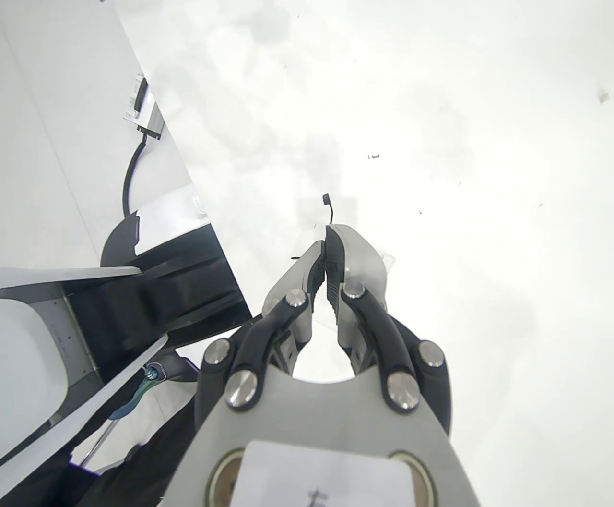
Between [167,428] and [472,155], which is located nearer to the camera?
[472,155]

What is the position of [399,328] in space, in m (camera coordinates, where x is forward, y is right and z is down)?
(0.077, 0.027, 0.033)

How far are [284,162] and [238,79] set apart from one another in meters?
0.107

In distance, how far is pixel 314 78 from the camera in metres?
0.230

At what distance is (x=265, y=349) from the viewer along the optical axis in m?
0.068

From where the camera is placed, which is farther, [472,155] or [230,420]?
[472,155]

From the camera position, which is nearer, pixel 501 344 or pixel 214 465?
pixel 214 465

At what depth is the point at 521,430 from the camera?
0.755 ft

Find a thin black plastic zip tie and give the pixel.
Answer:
(326,199)

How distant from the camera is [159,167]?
3.210 ft

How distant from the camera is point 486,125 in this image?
0.210m

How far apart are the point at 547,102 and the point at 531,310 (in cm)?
20.2

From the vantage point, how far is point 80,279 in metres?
0.377

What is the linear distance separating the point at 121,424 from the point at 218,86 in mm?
1846

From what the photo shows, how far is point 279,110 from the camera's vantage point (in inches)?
9.43

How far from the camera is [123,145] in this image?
1008 mm

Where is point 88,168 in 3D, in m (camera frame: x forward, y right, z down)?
(1.056, -1.170, -0.340)

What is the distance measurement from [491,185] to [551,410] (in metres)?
0.244
